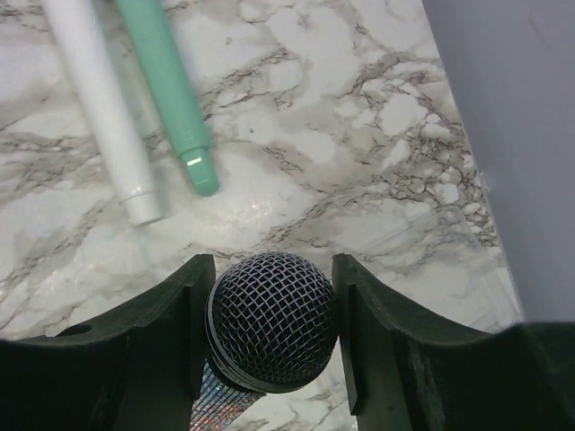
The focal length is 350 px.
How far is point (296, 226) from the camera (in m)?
0.322
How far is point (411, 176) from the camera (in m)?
0.360
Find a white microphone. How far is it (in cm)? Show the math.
Location: (73, 18)
Edges: (86, 115), (124, 100)
Size in the image = sqrt((124 - 86)^2 + (115 - 100)^2) = 41 px
True size ≈ 3.0 cm
Depth = focal length * true size / size in the image = 350 * 3.0 / 41 = 25.6 cm
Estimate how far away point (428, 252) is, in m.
0.358
